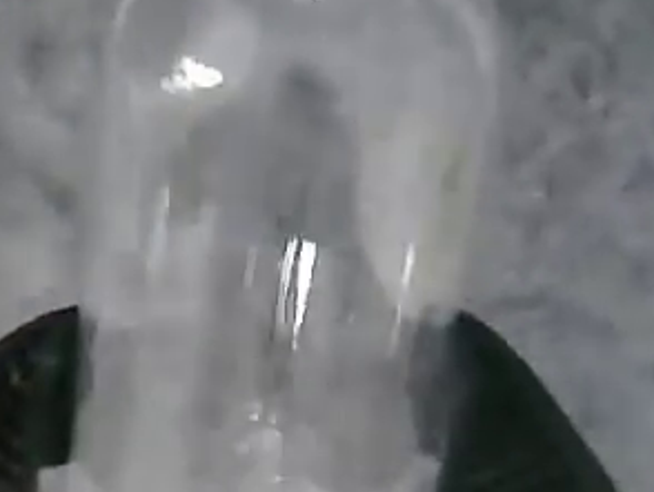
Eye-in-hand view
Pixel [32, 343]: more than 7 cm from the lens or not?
yes
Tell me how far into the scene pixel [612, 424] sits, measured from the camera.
roughly 14.7 cm
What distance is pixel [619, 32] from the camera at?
roughly 12.3 cm
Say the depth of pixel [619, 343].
roughly 14.2 cm
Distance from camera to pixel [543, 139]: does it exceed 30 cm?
no
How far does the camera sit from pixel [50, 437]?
roughly 11.4 cm
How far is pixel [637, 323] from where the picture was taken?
roughly 14.1 cm
